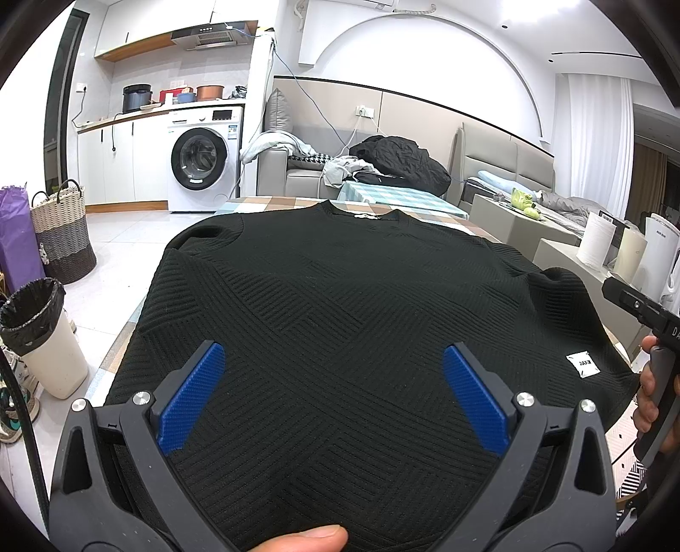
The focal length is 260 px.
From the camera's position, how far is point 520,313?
302 millimetres

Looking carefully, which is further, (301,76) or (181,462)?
(301,76)

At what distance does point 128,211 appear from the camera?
6.887 feet

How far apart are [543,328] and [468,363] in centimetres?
30.0

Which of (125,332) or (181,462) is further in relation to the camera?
(125,332)

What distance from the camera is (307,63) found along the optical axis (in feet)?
6.333

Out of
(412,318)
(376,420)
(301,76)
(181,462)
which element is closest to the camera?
(181,462)

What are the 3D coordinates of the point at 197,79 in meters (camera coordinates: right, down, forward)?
(-1.387, -1.968, 1.951)

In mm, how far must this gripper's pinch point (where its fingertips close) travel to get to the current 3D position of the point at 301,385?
94

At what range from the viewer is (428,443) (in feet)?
0.500

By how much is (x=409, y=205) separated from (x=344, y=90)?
169.8 centimetres

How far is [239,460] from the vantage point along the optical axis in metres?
0.129

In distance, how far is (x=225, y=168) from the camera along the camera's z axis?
6.573 ft

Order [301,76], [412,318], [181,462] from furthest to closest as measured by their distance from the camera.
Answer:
[301,76] > [412,318] > [181,462]

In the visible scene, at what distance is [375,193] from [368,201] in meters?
0.217

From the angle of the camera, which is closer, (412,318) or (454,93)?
(412,318)

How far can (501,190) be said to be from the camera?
238.0cm

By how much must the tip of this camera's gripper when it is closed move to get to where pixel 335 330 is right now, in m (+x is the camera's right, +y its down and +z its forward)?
(0.005, 0.028, 0.131)

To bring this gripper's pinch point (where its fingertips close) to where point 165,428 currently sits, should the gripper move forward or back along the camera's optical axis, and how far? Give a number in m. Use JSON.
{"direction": "back", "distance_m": 0.072}

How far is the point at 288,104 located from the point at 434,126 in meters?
1.654

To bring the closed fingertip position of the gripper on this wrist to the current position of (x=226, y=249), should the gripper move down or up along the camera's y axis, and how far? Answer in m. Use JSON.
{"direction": "up", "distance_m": 0.064}

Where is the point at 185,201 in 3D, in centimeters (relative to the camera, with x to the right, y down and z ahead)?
(-133.5, -61.7, 210.8)

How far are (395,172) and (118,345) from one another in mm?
2009

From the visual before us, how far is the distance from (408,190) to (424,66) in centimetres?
173.1

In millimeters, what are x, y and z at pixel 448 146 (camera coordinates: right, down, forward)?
(1386, -1430, 2629)

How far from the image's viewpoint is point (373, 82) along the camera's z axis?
7.129ft

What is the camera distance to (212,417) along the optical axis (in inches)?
6.07
